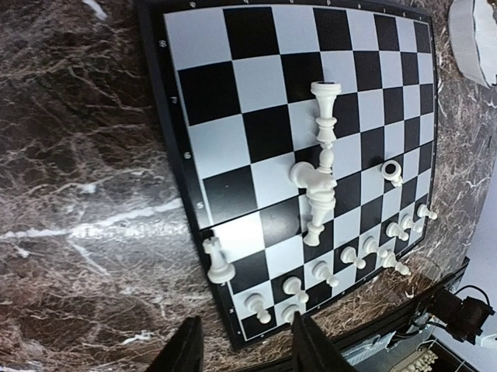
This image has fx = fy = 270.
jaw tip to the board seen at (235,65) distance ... 132 millimeters.
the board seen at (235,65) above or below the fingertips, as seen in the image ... Above.
